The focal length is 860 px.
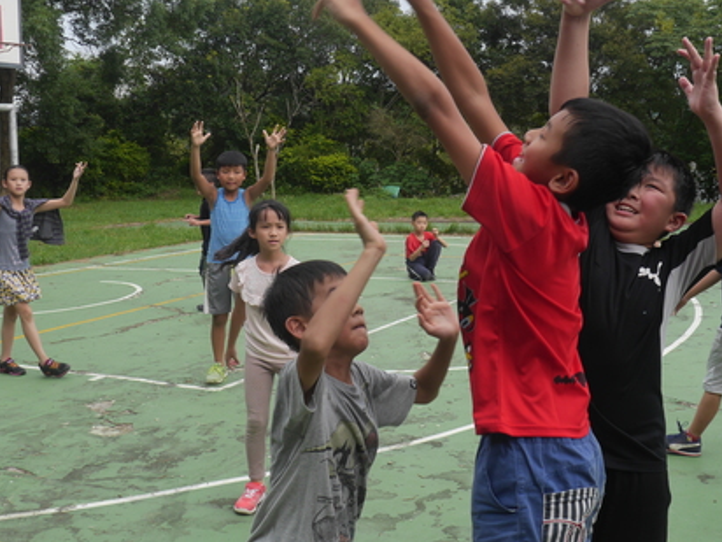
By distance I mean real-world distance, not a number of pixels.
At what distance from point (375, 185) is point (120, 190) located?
32.4 ft

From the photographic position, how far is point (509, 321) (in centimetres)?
186

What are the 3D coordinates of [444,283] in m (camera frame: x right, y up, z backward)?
(1.16, -0.17, -11.92)

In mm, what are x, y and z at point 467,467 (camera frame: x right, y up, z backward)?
(592, -1093, -4815)

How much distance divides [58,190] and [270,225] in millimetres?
30817

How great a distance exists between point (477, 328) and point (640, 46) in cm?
2900

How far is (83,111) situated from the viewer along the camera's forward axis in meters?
29.9

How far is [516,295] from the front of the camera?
1829 mm

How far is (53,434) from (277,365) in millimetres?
2185

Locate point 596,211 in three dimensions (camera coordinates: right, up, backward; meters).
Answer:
(0.60, 0.15, -2.16)

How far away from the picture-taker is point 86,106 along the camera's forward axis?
32.9m

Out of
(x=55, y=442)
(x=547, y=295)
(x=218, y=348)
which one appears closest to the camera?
(x=547, y=295)

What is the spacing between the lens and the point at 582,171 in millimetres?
1773

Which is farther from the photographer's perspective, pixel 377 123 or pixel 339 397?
pixel 377 123

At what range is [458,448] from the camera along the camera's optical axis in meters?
5.13

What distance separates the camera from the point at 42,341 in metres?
8.51

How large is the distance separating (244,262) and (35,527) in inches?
67.1

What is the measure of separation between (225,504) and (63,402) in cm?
243

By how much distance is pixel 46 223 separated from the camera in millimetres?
7553

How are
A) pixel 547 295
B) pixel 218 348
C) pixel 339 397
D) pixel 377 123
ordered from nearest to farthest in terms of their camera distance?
pixel 547 295 → pixel 339 397 → pixel 218 348 → pixel 377 123

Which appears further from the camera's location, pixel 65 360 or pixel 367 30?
pixel 65 360

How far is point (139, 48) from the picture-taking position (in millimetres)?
29611

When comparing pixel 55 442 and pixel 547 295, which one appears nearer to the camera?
pixel 547 295
